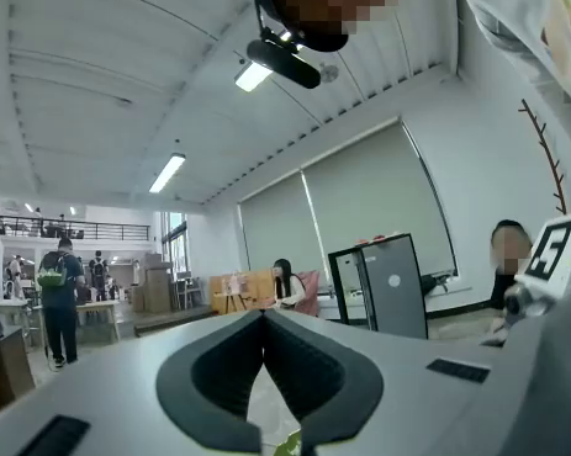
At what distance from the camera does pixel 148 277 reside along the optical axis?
3.667m

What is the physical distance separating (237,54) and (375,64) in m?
1.554

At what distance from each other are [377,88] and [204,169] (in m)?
2.987

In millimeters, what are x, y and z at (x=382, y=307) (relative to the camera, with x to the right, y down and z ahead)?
(705, 568, 1239)

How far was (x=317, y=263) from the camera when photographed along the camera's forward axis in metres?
3.067

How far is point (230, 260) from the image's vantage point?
395.1 cm

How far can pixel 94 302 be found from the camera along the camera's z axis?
2.012 m

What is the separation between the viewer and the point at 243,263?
3.834 metres

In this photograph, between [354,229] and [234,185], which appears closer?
[354,229]

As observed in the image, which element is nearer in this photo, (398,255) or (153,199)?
(398,255)

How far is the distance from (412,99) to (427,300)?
249.7cm

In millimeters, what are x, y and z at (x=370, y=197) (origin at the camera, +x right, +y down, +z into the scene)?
(1220, -421, 2576)

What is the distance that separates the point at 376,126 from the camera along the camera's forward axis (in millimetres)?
2276

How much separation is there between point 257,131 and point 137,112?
1571 millimetres

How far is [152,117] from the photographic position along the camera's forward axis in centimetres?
163.7

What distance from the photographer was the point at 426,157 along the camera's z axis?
1991mm

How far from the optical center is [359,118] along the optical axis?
7.736 ft

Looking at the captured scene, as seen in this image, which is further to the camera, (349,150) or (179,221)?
(179,221)

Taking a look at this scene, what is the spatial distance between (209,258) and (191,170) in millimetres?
2299

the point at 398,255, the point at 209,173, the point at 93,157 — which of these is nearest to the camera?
the point at 398,255

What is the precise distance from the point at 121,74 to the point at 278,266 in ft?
8.697

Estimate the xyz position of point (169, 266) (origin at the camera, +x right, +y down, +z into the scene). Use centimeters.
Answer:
(-289.1, 101.7, 412.6)

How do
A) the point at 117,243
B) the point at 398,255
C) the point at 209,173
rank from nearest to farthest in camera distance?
1. the point at 398,255
2. the point at 209,173
3. the point at 117,243
